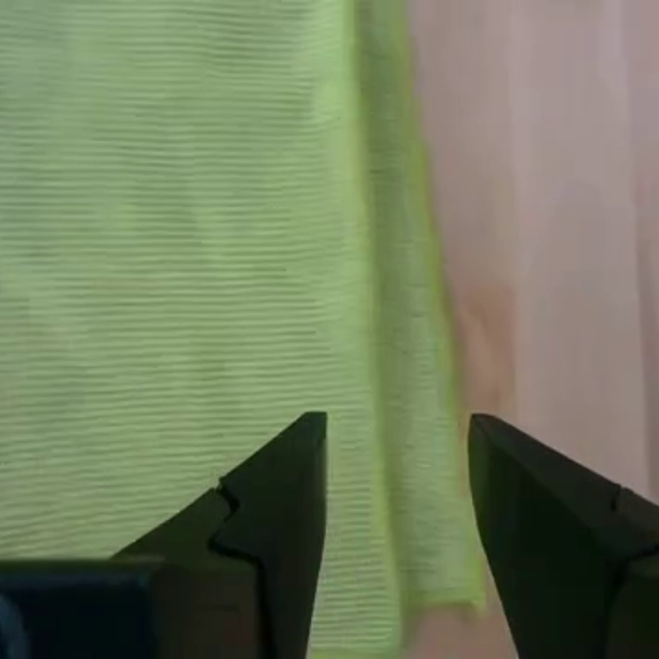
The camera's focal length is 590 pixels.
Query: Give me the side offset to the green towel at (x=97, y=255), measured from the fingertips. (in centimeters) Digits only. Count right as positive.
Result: -7.0
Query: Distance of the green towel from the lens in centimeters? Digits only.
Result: 14.2
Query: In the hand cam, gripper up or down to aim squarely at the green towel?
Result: up
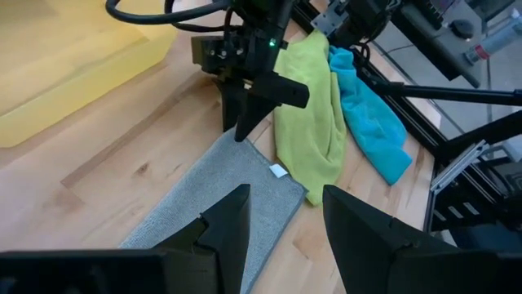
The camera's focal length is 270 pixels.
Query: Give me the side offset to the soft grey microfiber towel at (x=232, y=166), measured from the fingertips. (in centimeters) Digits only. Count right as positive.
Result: -5.4
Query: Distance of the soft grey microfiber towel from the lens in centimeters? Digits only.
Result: 37.5
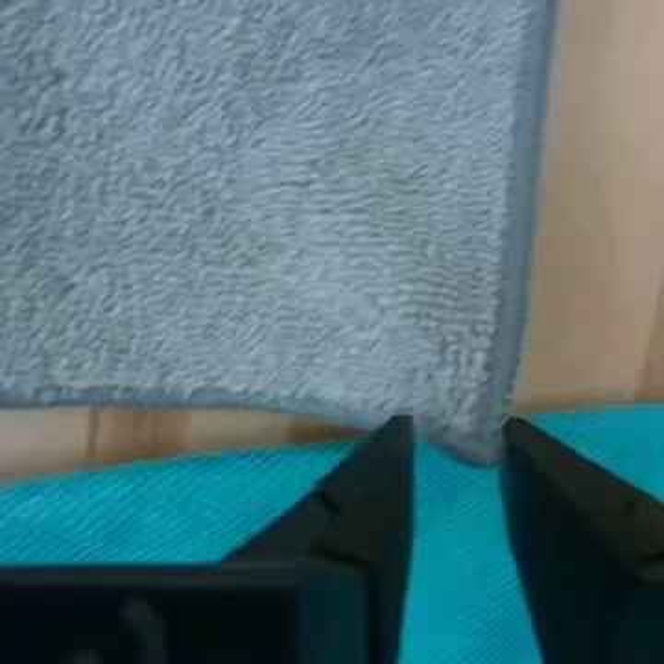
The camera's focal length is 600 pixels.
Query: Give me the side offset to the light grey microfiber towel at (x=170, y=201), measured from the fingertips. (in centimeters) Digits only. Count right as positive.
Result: -5.8
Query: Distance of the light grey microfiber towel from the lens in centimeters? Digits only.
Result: 12.2
